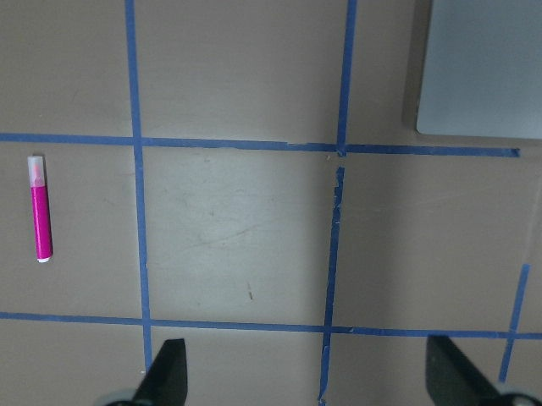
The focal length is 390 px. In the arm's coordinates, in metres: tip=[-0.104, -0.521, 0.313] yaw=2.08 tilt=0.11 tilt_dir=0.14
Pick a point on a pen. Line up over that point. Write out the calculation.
Pen: pixel (39, 209)
Spot straight below the gripper: (294, 196)
Offset right in the image ≈ -0.307 m
Offset up in the image ≈ -0.012 m
Image right, in the arm's axes = (cos(yaw), sin(yaw)) = (cos(2.08), sin(2.08)) = (-0.487, 0.873)
Image up, in the arm's axes = (-sin(yaw), cos(yaw)) = (-0.873, -0.487)
Move = offset right * image right + offset up * image up = -0.307 * (-0.487, 0.873) + (-0.012) * (-0.873, -0.487) = (0.160, -0.262) m
Target = tip + move = (-0.104, -0.521) + (0.160, -0.262) = (0.056, -0.783) m
Distance to move = sqrt(0.160^2 + (-0.262)^2) = 0.307 m
Already lined up (within 0.02 m)? 0.307 >= 0.02, so no
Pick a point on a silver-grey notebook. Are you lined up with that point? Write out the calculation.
Silver-grey notebook: pixel (483, 68)
Spot straight below the gripper: (294, 196)
Offset right in the image ≈ 0.202 m
Offset up in the image ≈ 0.143 m
Image right, in the arm's axes = (cos(yaw), sin(yaw)) = (cos(2.08), sin(2.08)) = (-0.487, 0.873)
Image up, in the arm's axes = (-sin(yaw), cos(yaw)) = (-0.873, -0.487)
Move = offset right * image right + offset up * image up = 0.202 * (-0.487, 0.873) + 0.143 * (-0.873, -0.487) = (-0.223, 0.107) m
Target = tip + move = (-0.104, -0.521) + (-0.223, 0.107) = (-0.327, -0.414) m
Distance to move = sqrt((-0.223)^2 + 0.107^2) = 0.247 m
Lined up (within 0.02 m)? 0.247 >= 0.02, so no
